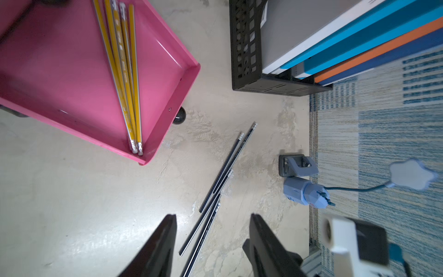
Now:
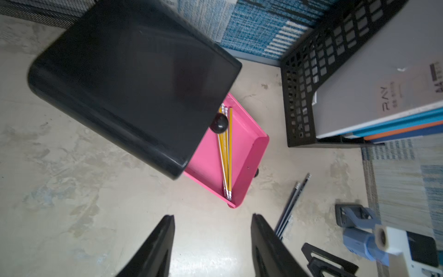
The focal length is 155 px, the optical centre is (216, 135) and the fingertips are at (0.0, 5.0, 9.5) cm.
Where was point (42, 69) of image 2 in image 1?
out of view
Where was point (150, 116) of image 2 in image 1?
out of view
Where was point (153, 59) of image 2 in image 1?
out of view
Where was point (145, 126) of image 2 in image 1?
out of view
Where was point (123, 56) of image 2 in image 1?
out of view
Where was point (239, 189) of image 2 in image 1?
[154, 140]
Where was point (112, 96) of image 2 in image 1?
out of view
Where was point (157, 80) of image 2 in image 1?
out of view
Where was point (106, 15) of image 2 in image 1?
out of view
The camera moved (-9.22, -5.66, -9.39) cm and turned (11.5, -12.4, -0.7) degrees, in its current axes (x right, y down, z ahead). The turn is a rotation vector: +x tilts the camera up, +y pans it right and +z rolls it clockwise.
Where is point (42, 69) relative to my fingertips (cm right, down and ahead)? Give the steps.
In image 1: out of view, so can't triangulate
Depth ≈ 16.0 cm
Right of the camera ≈ -18.0 cm
Down from the camera ≈ -6.4 cm
From the fingertips = (right, down, depth) - fingertips = (-18.0, -6.4, 16.0) - (0.0, 5.0, 9.5) = (-18.0, -11.4, 6.5) cm
Between the fingers? no
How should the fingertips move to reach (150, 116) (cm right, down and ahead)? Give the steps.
In image 1: out of view, so can't triangulate
Depth ≈ 17.6 cm
Right of the camera ≈ -7.4 cm
Down from the camera ≈ -2.0 cm
From the fingertips = (right, down, depth) - fingertips = (-7.4, -2.0, 17.6) - (0.0, 5.0, 9.5) = (-7.4, -7.0, 8.1) cm
Between the fingers? no
